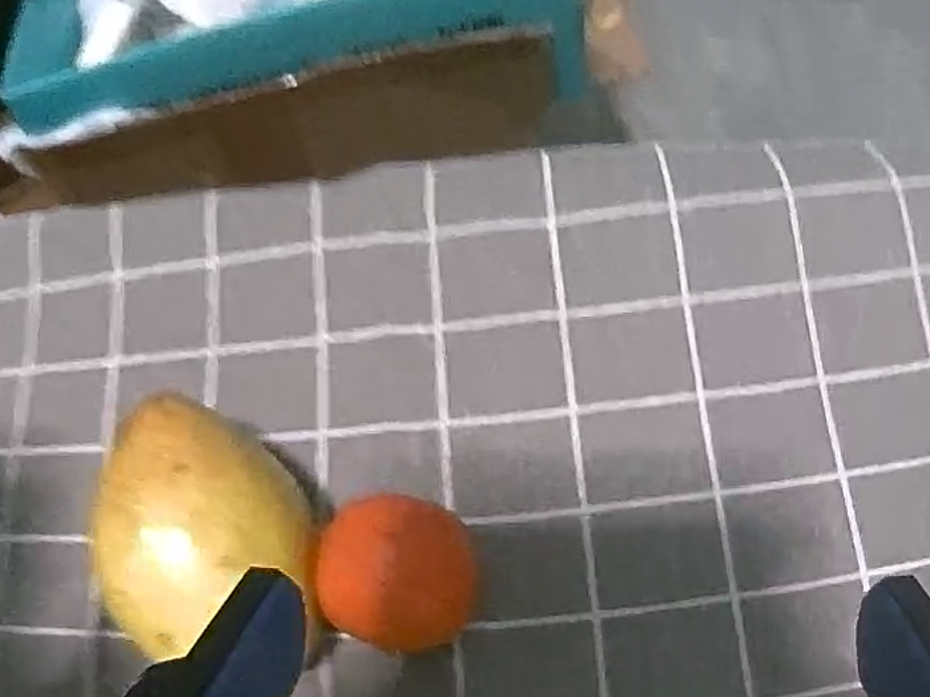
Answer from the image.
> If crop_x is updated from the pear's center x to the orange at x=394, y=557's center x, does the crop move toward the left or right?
Right
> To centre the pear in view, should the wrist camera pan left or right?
Left
